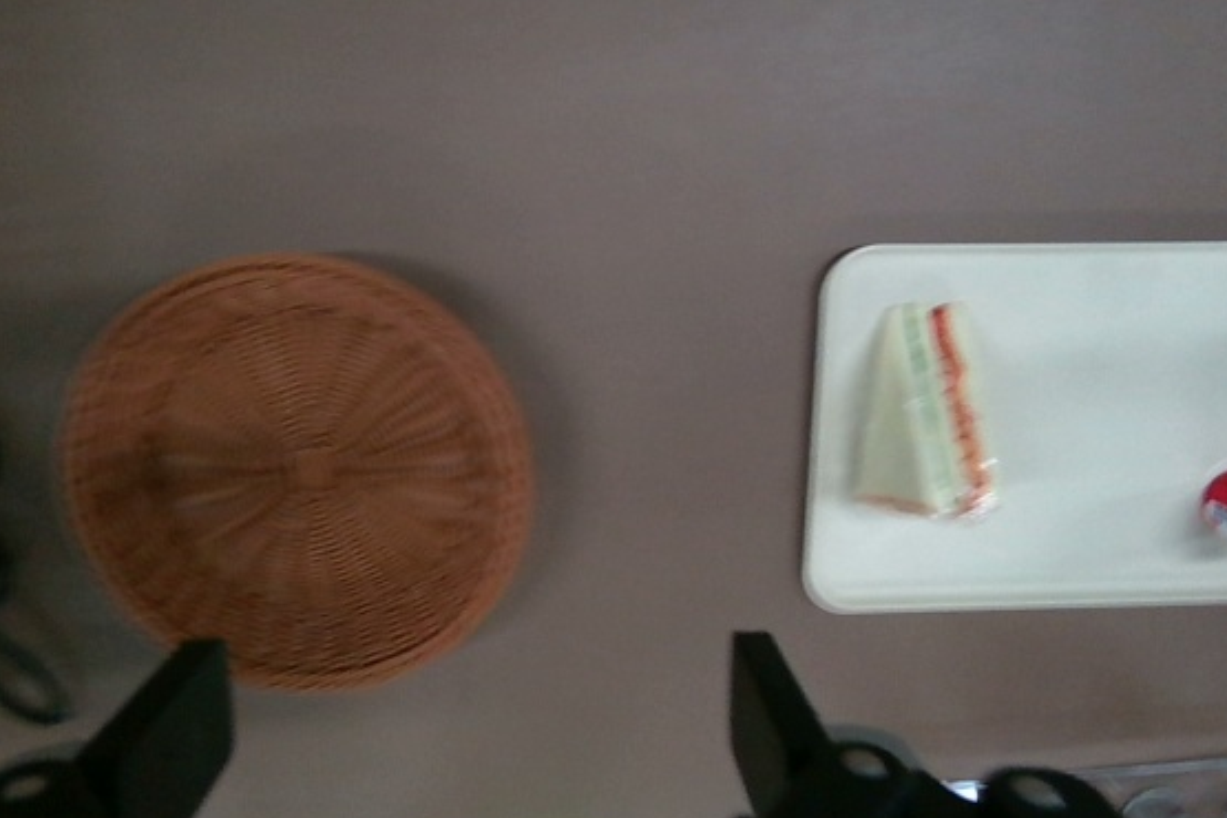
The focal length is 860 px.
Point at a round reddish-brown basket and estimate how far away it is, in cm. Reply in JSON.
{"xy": [299, 463], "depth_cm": 58.0}
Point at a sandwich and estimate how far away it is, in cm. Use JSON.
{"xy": [925, 412], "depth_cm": 58.0}
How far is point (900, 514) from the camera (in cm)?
61.4
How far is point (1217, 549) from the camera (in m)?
0.628
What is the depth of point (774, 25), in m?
0.530
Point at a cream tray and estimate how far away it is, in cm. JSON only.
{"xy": [1113, 376], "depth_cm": 59.2}
